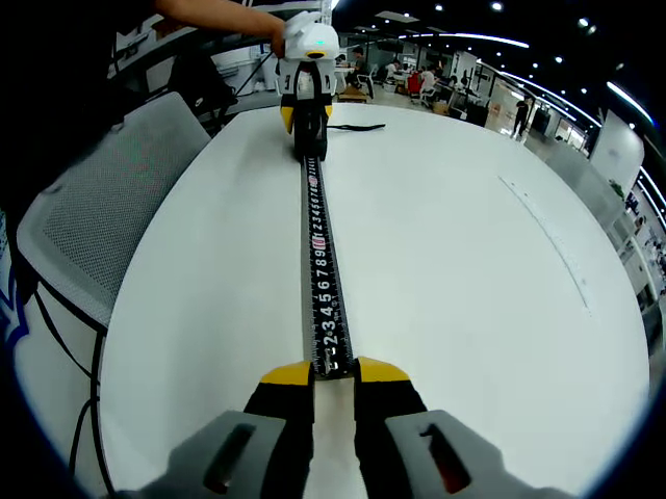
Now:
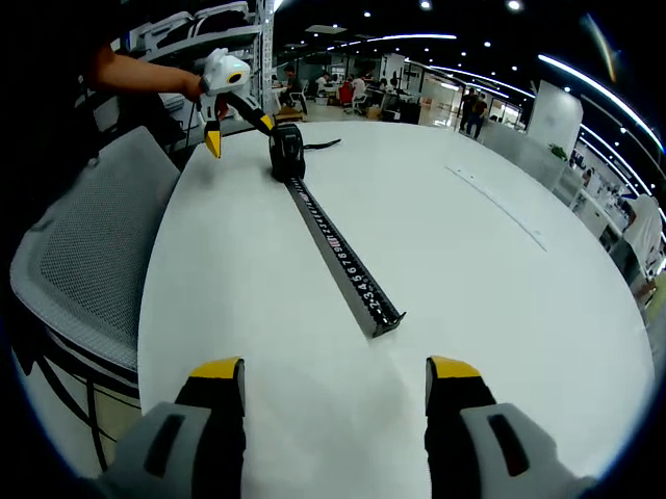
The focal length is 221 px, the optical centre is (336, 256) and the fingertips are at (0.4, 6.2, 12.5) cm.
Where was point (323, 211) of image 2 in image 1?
[325, 201]
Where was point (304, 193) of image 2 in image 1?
[315, 177]
